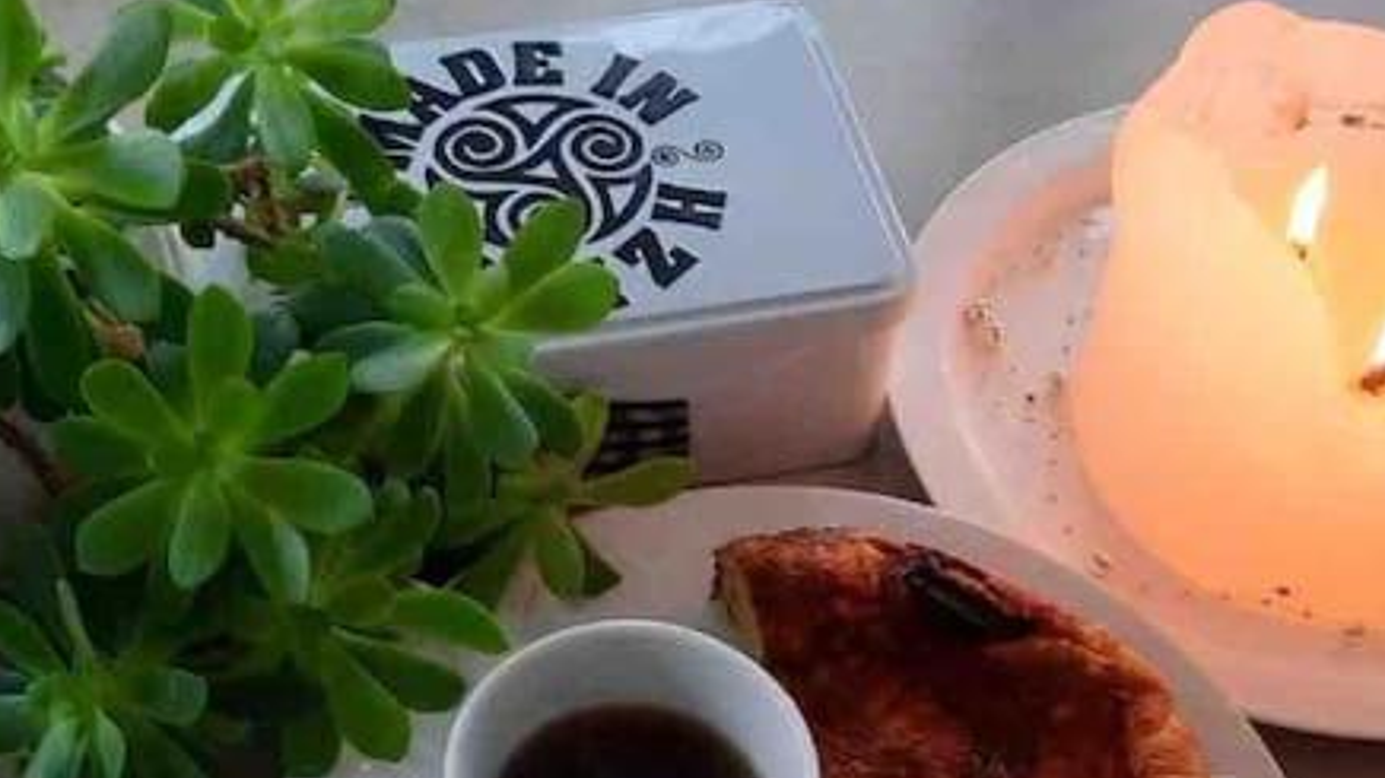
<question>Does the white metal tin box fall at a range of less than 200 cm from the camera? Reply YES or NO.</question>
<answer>YES</answer>
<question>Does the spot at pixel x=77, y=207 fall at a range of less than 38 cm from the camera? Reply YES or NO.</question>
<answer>NO</answer>
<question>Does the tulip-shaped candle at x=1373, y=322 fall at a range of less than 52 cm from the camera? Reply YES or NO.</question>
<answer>NO</answer>
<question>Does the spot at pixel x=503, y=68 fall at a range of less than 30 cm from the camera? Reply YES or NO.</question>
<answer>NO</answer>
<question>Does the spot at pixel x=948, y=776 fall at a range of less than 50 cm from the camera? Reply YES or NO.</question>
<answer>NO</answer>
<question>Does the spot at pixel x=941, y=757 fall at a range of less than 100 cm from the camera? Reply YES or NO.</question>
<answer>YES</answer>
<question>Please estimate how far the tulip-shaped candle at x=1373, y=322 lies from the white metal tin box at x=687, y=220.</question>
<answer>A string stretched from the tulip-shaped candle at x=1373, y=322 to the white metal tin box at x=687, y=220 would measure 18.1 cm.</answer>
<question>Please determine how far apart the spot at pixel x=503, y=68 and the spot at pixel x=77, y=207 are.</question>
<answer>A straight line from the spot at pixel x=503, y=68 to the spot at pixel x=77, y=207 would be 18.4 cm long.</answer>
